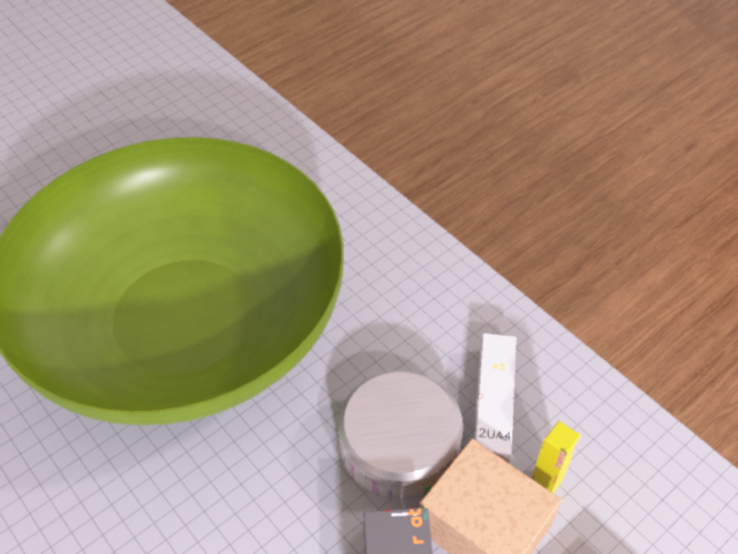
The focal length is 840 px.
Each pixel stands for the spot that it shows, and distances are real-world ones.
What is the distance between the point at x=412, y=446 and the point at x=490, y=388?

approx. 7.8 cm

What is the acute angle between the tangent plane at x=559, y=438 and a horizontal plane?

approx. 0°

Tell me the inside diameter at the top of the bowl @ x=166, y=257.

approx. 25.5 cm

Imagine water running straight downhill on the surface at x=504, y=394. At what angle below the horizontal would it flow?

approx. 0°

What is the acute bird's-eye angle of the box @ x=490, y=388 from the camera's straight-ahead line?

approx. 9°

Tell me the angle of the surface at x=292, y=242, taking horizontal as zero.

approx. 36°

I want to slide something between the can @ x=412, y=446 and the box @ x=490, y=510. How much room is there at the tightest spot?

approx. 0.5 cm

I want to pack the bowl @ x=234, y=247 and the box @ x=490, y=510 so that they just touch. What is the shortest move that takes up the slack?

approx. 12.2 cm

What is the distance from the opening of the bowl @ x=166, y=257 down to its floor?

approx. 7.0 cm

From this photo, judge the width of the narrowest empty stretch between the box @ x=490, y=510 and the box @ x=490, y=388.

approx. 0.3 cm

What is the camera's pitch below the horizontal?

approx. 51°

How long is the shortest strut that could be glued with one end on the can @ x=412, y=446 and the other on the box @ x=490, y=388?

approx. 0.9 cm

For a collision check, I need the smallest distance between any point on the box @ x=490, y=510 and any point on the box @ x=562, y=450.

approx. 1.5 cm

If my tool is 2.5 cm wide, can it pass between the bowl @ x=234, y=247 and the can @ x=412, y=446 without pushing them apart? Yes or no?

yes

